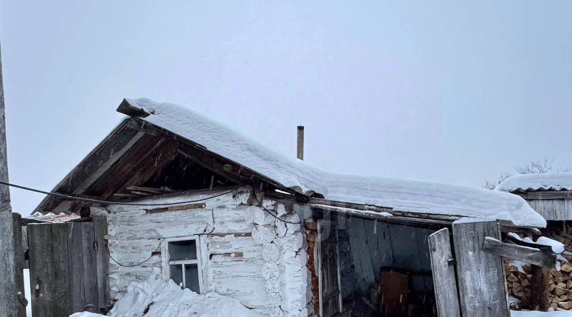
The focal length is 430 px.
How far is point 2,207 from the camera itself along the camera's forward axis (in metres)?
4.42

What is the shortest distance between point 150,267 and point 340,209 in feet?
11.3

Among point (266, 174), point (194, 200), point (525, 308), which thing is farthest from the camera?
point (525, 308)

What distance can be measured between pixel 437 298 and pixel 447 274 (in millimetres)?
290

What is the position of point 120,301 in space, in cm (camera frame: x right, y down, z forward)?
(-261, 226, 681)

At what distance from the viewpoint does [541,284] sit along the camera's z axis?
8.42 metres

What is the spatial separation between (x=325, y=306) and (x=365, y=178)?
269cm

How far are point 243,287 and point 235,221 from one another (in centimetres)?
93

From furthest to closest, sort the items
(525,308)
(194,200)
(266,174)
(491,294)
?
(525,308) → (194,200) → (266,174) → (491,294)

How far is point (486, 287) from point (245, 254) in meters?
3.11

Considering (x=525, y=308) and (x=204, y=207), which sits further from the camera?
(x=525, y=308)

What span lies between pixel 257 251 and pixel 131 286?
7.57ft

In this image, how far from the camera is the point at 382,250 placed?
1102 cm

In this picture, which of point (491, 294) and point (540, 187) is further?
point (540, 187)

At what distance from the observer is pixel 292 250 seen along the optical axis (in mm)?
5781

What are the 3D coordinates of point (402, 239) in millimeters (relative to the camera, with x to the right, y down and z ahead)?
(2961, 2055, 10930)

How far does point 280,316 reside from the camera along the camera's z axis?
5.74 meters

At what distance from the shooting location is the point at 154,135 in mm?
5918

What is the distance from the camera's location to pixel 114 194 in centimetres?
694

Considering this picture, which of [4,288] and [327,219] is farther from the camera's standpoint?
[327,219]

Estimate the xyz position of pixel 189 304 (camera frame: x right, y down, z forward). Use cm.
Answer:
(-138, 208, 614)

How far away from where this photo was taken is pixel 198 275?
21.1 feet

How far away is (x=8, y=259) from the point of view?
448 cm
